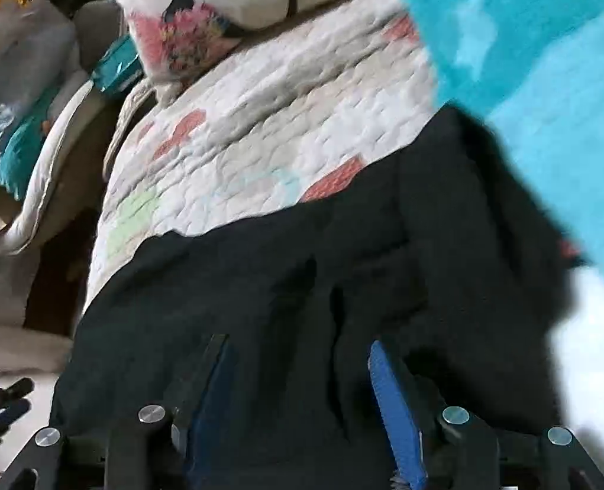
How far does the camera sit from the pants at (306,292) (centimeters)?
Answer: 18.9 centimeters
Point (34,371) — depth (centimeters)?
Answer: 121.1 centimeters
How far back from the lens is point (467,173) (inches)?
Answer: 5.3 inches
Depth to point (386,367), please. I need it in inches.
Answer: 3.8 inches
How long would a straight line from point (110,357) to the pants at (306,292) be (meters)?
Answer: 0.170 meters
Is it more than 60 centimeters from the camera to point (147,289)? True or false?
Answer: False
